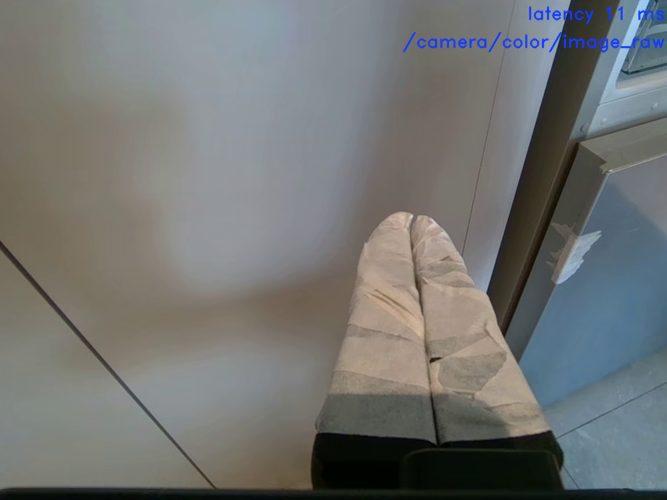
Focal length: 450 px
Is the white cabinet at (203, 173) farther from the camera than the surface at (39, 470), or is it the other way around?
The surface at (39, 470)
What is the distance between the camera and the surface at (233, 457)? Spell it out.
Thirty-two inches
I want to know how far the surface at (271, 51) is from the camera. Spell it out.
Fourteen inches
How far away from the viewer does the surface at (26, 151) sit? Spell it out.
Thirteen inches
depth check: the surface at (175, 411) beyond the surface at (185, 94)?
Yes
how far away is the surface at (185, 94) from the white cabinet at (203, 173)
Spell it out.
Three inches
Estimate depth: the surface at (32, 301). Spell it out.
Seventeen inches
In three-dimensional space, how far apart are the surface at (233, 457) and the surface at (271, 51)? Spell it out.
Twenty-eight inches
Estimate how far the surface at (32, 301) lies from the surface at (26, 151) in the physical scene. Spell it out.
Six inches
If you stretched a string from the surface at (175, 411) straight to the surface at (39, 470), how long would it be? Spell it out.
Seven inches
